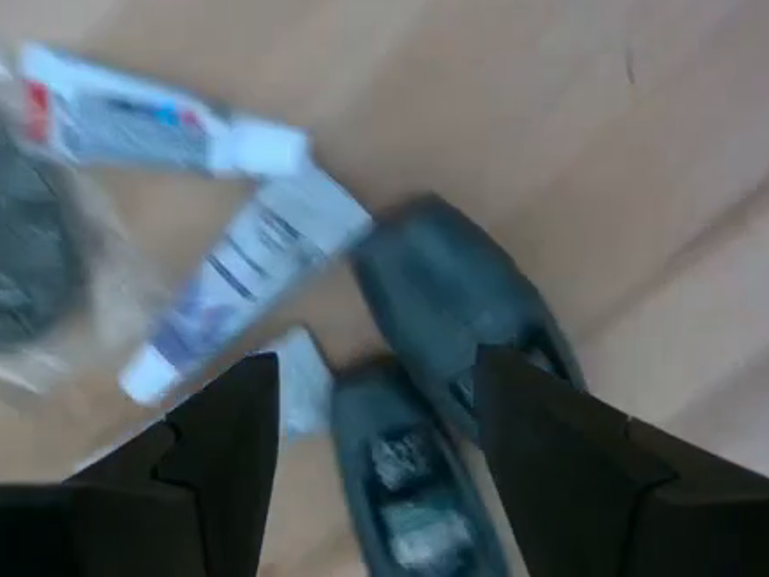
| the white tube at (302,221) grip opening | 0.026 m. |
